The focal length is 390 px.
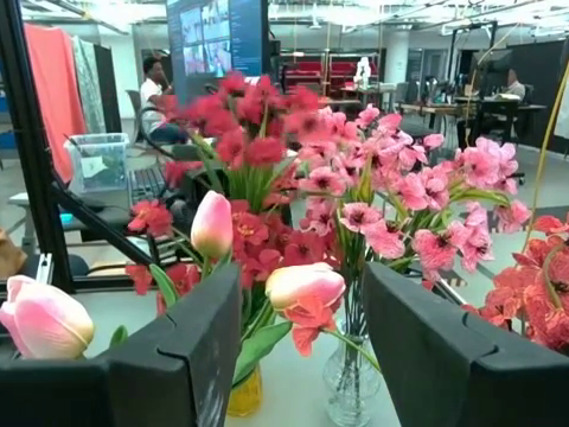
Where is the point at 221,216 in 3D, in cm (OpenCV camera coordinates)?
(-4.6, 0.2, 27.3)

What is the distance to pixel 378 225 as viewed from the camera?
268 millimetres

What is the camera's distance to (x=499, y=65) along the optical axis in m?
4.366

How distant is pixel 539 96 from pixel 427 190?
543.8 cm

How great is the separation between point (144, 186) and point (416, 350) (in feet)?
3.781

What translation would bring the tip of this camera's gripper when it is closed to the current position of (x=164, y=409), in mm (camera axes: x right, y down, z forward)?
(-21, 7, -60)

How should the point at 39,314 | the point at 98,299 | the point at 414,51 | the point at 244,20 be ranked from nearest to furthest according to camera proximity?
the point at 39,314 → the point at 98,299 → the point at 244,20 → the point at 414,51

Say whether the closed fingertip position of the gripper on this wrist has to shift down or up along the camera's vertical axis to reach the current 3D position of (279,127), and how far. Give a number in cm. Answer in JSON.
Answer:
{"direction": "up", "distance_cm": 8.9}

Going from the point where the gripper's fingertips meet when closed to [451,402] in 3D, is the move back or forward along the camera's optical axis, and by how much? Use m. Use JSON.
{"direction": "back", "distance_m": 0.045}

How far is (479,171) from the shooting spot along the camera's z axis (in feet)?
1.049

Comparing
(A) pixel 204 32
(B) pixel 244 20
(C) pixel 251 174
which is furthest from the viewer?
(A) pixel 204 32

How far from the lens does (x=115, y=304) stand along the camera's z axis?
2.291 feet

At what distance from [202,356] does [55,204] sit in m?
0.708

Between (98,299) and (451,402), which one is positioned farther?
(98,299)

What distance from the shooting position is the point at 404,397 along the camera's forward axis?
81 millimetres

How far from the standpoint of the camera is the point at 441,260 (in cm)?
26.6

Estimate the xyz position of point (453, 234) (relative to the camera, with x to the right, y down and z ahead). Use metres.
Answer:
(0.115, 0.014, 0.268)

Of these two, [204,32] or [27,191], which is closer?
[27,191]

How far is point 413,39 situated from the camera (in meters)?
4.977

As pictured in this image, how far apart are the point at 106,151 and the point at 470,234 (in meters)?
1.132

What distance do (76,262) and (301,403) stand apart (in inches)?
22.56

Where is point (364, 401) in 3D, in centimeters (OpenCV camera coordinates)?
(9.6, 22.7, 46.4)

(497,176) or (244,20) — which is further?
(244,20)

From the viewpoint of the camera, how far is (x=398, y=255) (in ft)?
0.825

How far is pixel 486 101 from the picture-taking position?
4.439 metres

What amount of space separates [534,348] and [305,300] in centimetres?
16.9

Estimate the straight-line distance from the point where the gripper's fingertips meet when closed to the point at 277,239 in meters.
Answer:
0.217
